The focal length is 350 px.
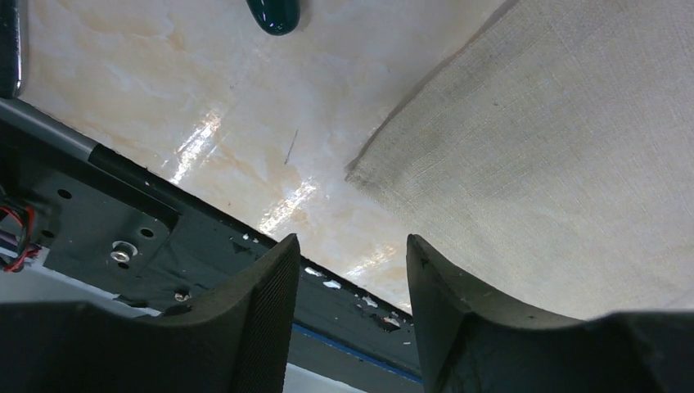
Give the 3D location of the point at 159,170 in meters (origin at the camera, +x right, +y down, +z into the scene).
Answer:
(-0.093, -0.012, 0.169)

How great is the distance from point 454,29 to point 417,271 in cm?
8.3

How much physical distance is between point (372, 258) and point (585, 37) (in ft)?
0.47

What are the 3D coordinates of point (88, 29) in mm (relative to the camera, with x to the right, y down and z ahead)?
(-94, -60, 124)

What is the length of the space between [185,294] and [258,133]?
0.14m

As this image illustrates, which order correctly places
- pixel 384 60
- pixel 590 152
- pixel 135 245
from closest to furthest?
pixel 384 60, pixel 590 152, pixel 135 245

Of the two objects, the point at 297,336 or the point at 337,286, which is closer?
the point at 337,286

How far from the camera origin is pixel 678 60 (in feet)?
0.40

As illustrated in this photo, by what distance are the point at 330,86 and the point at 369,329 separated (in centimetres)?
19.2

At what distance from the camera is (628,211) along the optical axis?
17.1 cm

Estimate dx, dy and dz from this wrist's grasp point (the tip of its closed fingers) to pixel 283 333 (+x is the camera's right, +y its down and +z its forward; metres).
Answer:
(-0.022, 0.024, -0.037)

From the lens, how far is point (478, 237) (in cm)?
18.9

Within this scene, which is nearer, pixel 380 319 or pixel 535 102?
pixel 535 102

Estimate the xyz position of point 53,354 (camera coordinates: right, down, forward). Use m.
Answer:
(-0.027, 0.014, 0.031)

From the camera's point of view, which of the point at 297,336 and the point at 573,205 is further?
the point at 297,336

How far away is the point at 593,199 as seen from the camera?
167mm

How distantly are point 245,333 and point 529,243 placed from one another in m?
0.17

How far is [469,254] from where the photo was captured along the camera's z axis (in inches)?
7.86

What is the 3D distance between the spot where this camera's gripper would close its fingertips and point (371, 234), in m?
0.04

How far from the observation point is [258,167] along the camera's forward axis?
16.5 centimetres

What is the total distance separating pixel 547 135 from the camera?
14.4 centimetres

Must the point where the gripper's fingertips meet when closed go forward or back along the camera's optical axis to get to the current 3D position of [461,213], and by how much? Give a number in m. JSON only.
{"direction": "forward", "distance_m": 0.029}

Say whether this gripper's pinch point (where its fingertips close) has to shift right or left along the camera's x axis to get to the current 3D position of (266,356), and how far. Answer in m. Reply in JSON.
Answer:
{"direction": "left", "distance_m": 0.022}

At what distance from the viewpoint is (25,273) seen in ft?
0.74

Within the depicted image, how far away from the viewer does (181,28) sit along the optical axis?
0.403 ft

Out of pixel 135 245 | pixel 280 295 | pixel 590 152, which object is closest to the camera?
pixel 280 295

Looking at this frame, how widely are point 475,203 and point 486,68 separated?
0.07 m
